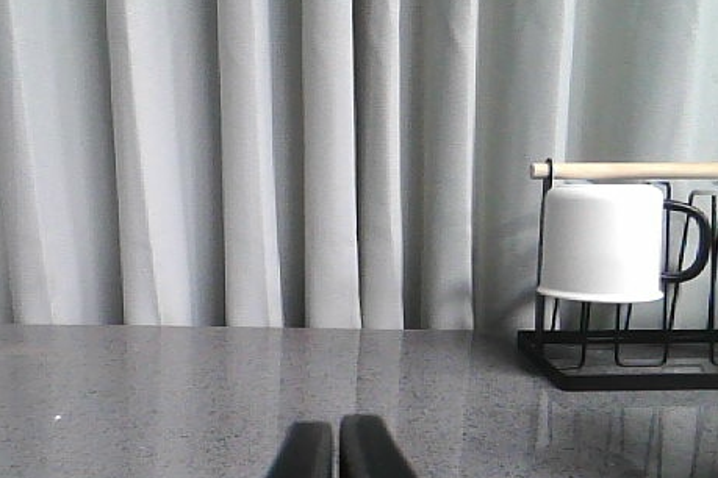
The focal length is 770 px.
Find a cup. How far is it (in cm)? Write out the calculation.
Location: (604, 230)
Opposite edges: (624, 185), (624, 302)
Size in pixels = 302 − 185 = 117 px
Physical size ≈ 8.9 cm
Depth = focal length × physical size ÷ size in pixels = 770 × 8.9 ÷ 117 = 58.6 cm
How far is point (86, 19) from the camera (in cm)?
77.2
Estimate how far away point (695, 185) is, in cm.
66.8
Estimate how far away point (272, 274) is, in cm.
80.0
